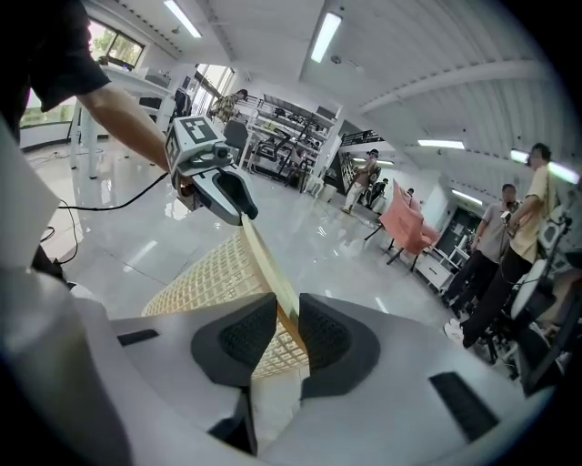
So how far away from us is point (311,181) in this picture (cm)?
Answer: 291.9 cm
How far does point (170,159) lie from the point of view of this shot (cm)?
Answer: 16.8 cm
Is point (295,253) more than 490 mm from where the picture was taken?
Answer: yes
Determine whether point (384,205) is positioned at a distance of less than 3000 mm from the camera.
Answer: no
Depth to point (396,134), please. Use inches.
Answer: 121.4 in
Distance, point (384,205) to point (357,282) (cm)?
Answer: 581.4 cm
